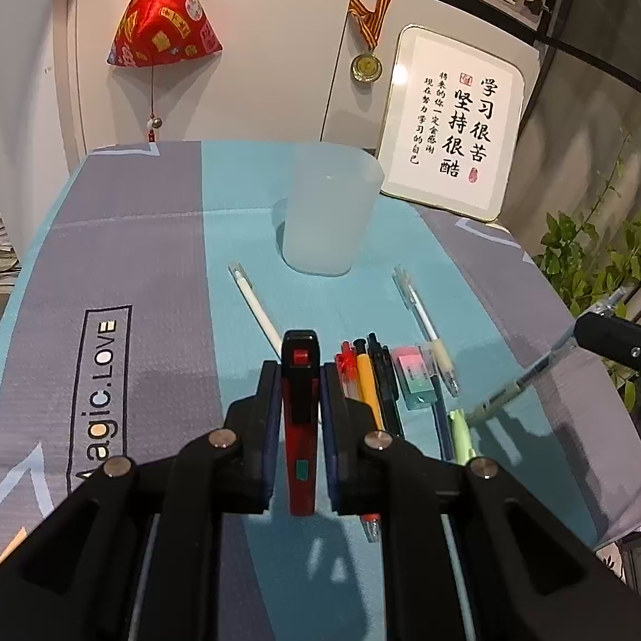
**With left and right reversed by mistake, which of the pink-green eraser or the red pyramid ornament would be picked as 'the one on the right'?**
the red pyramid ornament

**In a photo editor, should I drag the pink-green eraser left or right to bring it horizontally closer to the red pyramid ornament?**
left

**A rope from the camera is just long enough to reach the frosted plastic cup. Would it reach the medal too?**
no

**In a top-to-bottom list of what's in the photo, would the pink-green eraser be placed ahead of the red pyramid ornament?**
no

